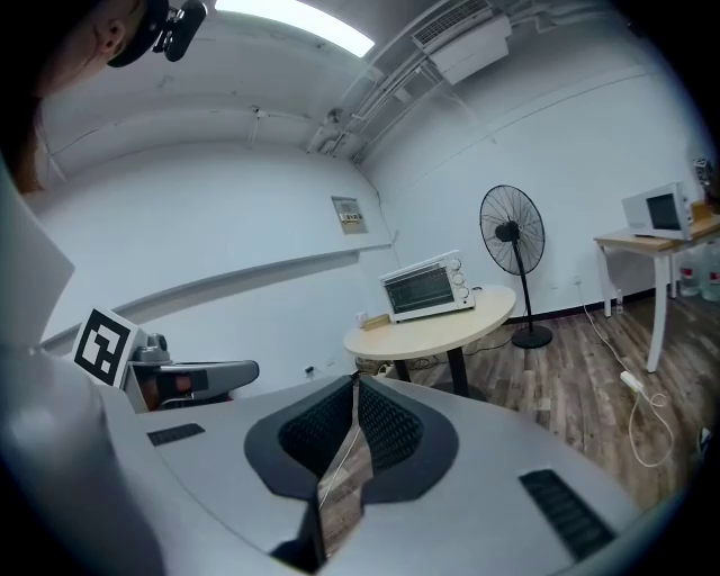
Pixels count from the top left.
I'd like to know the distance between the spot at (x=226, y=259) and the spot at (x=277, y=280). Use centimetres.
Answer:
47.2 cm
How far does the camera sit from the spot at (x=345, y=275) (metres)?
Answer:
1.946 m
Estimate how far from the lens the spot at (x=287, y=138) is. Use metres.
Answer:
1.590 m
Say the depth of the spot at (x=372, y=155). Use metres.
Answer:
2.268 m
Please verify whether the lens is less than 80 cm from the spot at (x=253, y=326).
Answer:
no
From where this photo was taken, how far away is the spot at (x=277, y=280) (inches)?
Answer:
57.5 in
